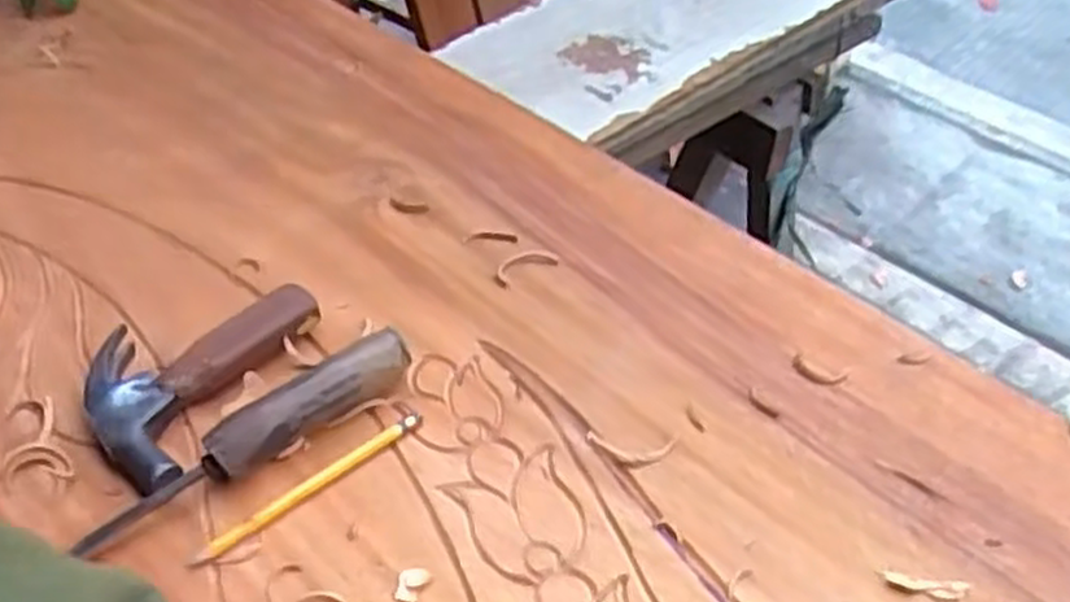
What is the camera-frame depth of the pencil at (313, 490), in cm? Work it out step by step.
Edges: (195, 563), (420, 417)
Physical size across the view ≈ 14.6 cm
Size in the image = √((420 − 195)² + (563 − 417)²) = 268 px
Focal length ≈ 970 px
Distance from the camera = focal length × physical size / size in the image = 970 × 14.6 / 268 = 52.8 cm
